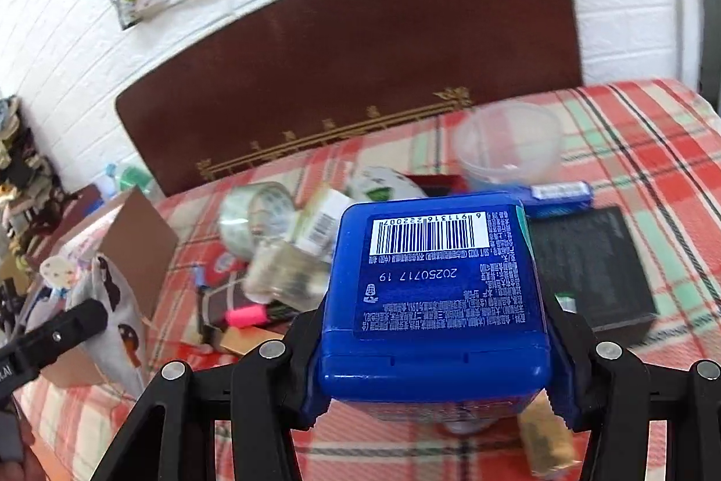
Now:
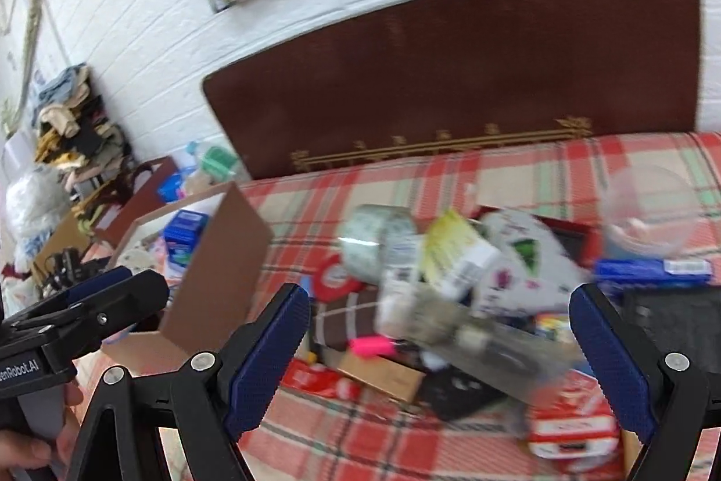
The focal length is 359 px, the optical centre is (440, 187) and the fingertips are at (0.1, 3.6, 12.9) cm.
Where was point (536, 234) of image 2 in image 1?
[394, 183]
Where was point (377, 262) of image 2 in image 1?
[251, 234]
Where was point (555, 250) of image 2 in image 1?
[413, 194]
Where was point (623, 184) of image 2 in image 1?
[485, 127]
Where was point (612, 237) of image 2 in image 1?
[473, 174]
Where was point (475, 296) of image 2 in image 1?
[329, 246]
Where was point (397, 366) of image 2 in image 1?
[272, 334]
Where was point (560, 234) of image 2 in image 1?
[426, 185]
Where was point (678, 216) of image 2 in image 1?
[544, 145]
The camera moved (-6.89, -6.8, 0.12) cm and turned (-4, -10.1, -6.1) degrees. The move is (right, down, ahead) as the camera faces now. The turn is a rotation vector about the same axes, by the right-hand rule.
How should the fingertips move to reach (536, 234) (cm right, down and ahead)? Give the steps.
In image 1: (394, 183)
Lens distortion: small
With the camera's turn undone = (394, 183) rotated by (4, 10.1, 6.1) degrees = (459, 156)
Disparity in y = 156 - 234 = -78 px
Pixels from centre = 156 - 187 = -31 px
Depth = (focal length · move down - pixels from centre · move ahead) / disparity = (359 · (-6.8) - (-31) · 0.12) / (-78) = (-2441.2 - (-3.72)) / (-78) = -2437.48 / (-78) = 31.2 cm
Right of the camera ≈ 8.6 cm
Down from the camera ≈ 4.2 cm
Offset = (right, down, depth) - fingertips = (8.6, 4.2, 31.2) - (0.1, 3.6, 12.9) = (8.5, 0.6, 18.3) cm
Between the fingers? no
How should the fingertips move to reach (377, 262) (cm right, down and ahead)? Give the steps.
In image 1: (251, 234)
Lens distortion: significant, but it mostly cancels in the depth
With the camera's turn undone = (251, 234) rotated by (4, 10.1, 6.1) degrees = (324, 191)
Disparity in y = 191 - 262 = -71 px
Pixels from centre = 191 - 187 = 4 px
Depth = (focal length · move down - pixels from centre · move ahead) / disparity = (359 · (-6.8) - 4 · 0.12) / (-71) = (-2441.2 - 0.48) / (-71) = -2441.68 / (-71) = 34.4 cm
Right of the camera ≈ -6.2 cm
Down from the camera ≈ 7.3 cm
Offset = (right, down, depth) - fingertips = (-6.2, 7.3, 34.4) - (0.1, 3.6, 12.9) = (-6.3, 3.7, 21.5) cm
Between the fingers? no
